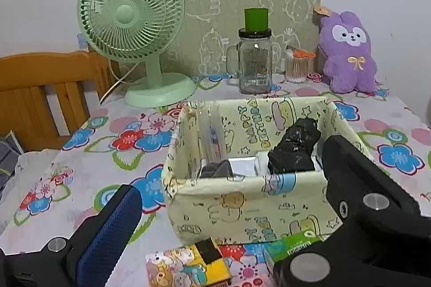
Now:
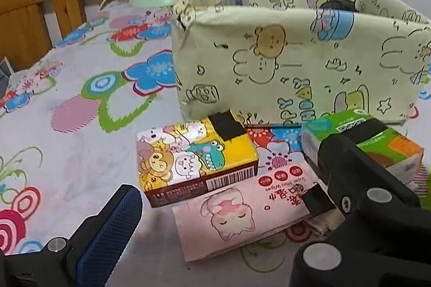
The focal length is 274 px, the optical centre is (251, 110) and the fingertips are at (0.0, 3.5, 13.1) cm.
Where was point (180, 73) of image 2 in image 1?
[171, 217]
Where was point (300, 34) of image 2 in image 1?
[255, 194]
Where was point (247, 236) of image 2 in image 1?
out of view
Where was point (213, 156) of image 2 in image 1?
[199, 275]
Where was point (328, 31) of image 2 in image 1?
[276, 190]
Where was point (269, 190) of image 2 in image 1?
out of view
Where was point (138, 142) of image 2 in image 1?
[147, 263]
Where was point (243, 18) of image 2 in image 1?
[211, 190]
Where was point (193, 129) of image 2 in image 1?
[185, 253]
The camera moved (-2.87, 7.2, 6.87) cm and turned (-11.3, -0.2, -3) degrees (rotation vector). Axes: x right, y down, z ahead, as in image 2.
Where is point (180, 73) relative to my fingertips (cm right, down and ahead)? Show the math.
Match in image 1: (171, 217)
Lens distortion: too large to triangulate
Depth by eye ≈ 17.7 cm
Right of the camera ≈ -4.7 cm
Down from the camera ≈ -2.5 cm
From the fingertips = (right, down, depth) - fingertips = (-4.7, -2.5, 17.7) - (0.0, 3.5, 13.1) = (-4.7, -6.0, 4.6) cm
Would the fingertips close on that exact spot? no
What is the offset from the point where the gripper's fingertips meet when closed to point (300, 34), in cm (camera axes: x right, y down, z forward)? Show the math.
Match in image 1: (255, 194)
Lens distortion: small
Without the rotation = (255, 194) rotated by (11.3, 0.2, 3) degrees = (253, 138)
Disparity in y = 138 - 34 = 104 px
Pixels from centre = 138 - 110 = 28 px
Depth = (focal length · move down - pixels from centre · move ahead) / disparity = (274 · 7.2 - 28 · 6.87) / 104 = (1972.8 - 192.36) / 104 = 1780.44 / 104 = 17.1 cm
Right of the camera ≈ 3.2 cm
Down from the camera ≈ -5.0 cm
From the fingertips = (right, down, depth) - fingertips = (3.2, -5.0, 17.1) - (0.0, 3.5, 13.1) = (3.2, -8.5, 4.0) cm
Would the fingertips close on that exact spot? no
